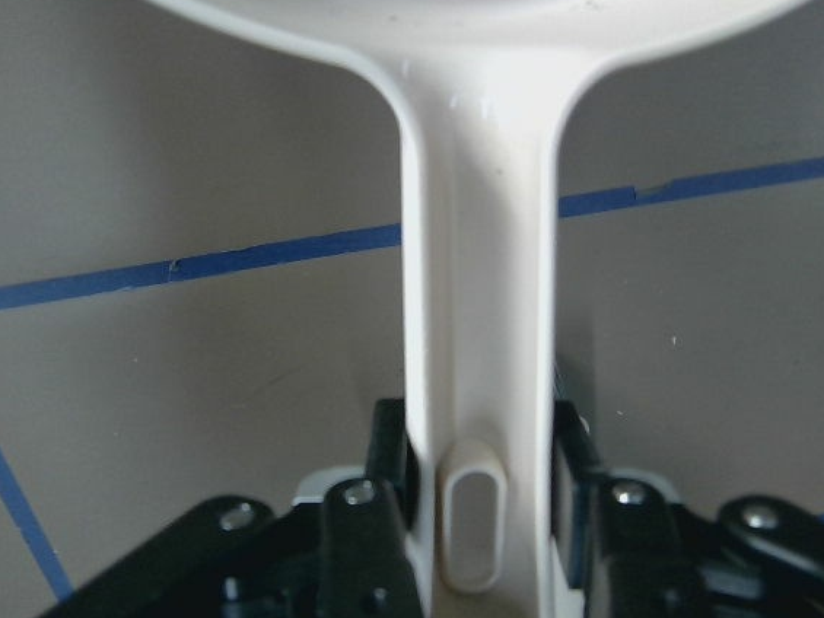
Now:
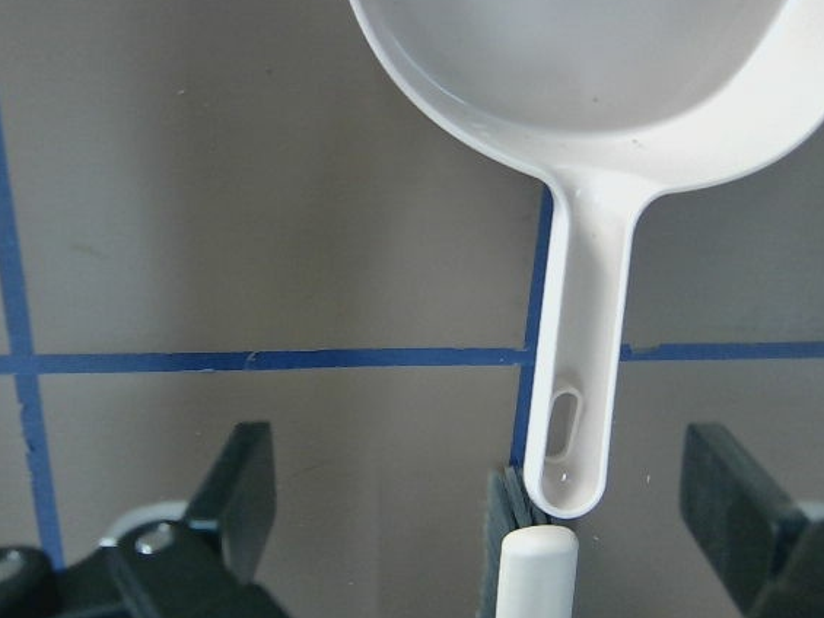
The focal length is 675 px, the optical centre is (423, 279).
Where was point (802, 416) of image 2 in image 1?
out of view
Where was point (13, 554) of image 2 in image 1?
on the gripper
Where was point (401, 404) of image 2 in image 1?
[365, 296]
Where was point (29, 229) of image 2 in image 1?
out of view
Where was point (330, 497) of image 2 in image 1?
[305, 409]
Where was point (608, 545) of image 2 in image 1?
[636, 420]
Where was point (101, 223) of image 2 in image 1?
out of view
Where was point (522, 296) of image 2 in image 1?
hidden
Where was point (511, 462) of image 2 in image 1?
hidden
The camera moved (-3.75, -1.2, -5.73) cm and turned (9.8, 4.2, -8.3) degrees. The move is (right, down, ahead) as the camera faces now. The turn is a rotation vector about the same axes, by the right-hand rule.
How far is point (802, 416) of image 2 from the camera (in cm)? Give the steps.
In image 1: out of view, so can't triangulate
Depth by eye ≈ 37.0 cm
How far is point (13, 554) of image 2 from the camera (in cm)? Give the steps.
In image 1: it moves with the camera, so can't triangulate
Depth by eye ≈ 9.3 cm
